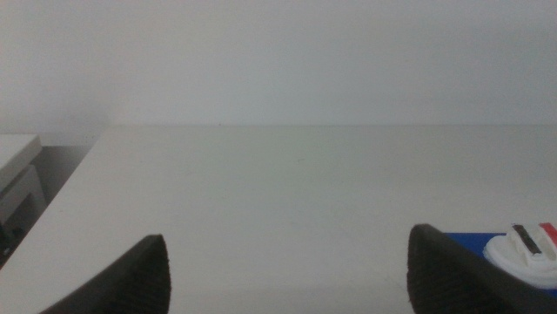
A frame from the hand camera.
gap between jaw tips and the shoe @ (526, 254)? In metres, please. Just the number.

0.329

